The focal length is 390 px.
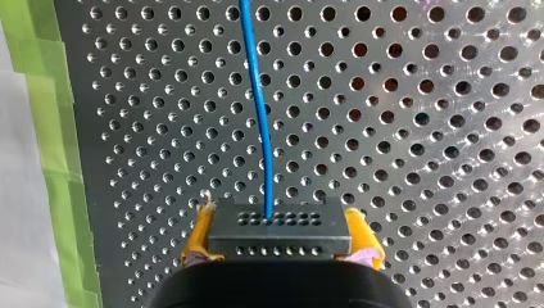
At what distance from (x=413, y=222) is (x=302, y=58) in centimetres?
13.5

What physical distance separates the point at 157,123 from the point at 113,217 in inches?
4.05

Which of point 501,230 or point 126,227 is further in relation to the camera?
point 126,227

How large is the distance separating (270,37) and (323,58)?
0.037 meters

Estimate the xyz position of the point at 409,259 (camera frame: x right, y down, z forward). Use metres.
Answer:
(0.098, 0.068, 0.278)

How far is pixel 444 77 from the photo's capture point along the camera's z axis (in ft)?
0.748

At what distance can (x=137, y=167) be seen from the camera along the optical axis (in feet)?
1.014

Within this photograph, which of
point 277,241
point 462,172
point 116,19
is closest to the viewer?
point 277,241

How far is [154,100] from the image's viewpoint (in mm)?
283

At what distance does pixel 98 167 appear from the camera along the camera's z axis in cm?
31.9

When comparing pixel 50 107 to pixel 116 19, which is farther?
pixel 50 107

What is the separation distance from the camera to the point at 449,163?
9.67 inches

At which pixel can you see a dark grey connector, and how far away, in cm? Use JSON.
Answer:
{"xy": [279, 238], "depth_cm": 10.9}

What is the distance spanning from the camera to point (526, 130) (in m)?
0.229

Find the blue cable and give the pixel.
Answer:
[261,116]

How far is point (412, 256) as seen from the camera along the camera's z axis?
10.89 inches

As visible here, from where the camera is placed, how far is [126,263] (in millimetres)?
354

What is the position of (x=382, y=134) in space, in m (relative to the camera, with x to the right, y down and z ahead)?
(0.071, -0.020, 0.249)

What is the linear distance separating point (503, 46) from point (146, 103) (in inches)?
9.15
